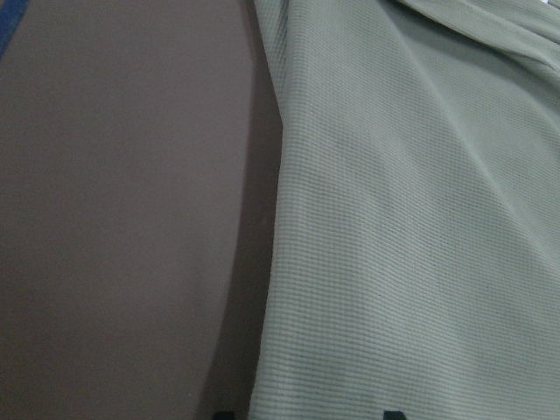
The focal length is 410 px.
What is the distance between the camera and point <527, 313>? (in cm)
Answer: 21.9 cm
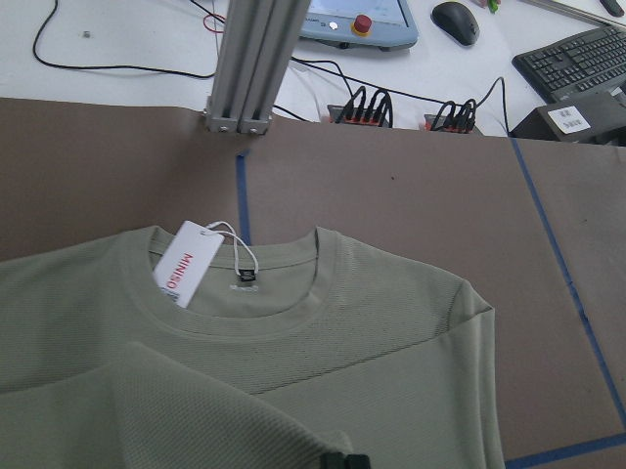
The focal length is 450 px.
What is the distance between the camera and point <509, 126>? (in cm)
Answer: 80.5 cm
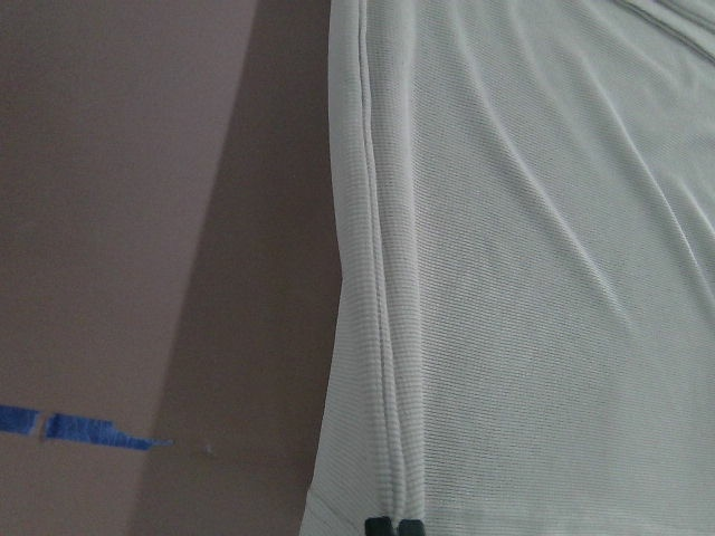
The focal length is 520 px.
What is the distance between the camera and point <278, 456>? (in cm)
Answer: 24.8 cm
